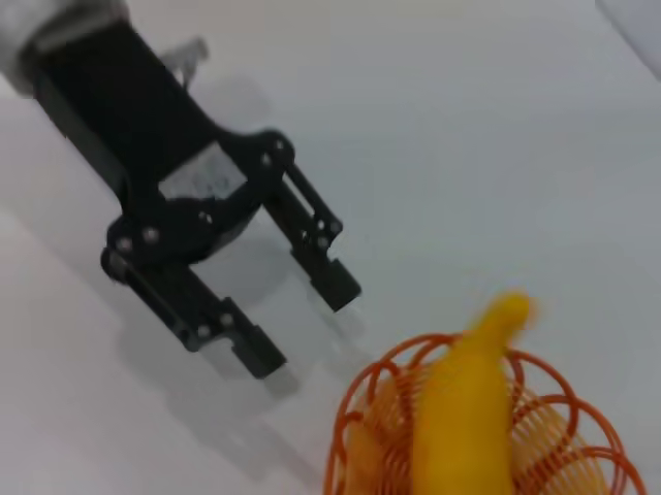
Verify: the spot at [200, 39] has smaller depth from the camera than the spot at [259, 184]. No.
How far is the spot at [178, 480] away from the spot at [592, 225]? Report lengths in cm. Digits only. 26.8
I'd like the distance from the camera to the spot at [592, 225]. Report lengths in cm. Digits only. 37.3
Is the spot at [442, 69] at a shallower depth than the spot at [178, 480]? No.
Answer this for the image: the spot at [119, 108] closer to the camera than the spot at [545, 62]? Yes.
